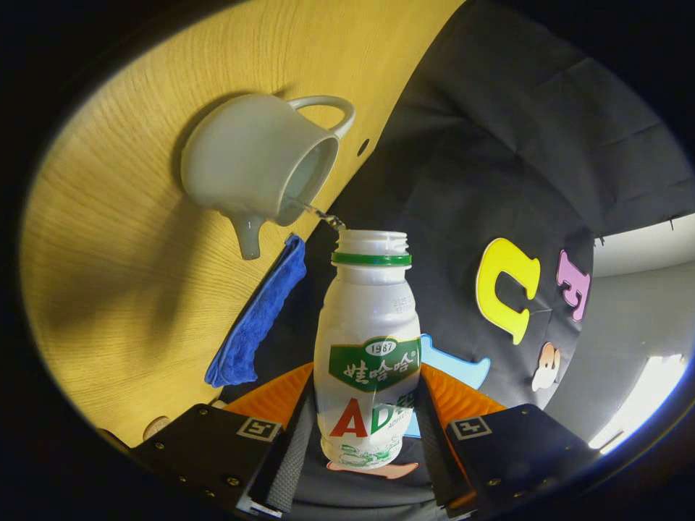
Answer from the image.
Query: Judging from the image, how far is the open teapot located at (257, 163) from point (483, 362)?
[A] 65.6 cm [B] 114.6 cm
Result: [A]
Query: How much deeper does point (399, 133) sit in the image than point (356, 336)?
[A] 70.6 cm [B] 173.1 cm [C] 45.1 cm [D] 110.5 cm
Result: [C]
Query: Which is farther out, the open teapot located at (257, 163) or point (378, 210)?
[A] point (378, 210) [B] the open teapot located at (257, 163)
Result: [A]
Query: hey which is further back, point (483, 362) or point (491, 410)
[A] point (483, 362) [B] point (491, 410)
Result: [A]
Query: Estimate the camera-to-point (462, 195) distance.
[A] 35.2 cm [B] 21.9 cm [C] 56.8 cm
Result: [C]
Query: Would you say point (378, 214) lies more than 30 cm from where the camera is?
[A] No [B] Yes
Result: [B]
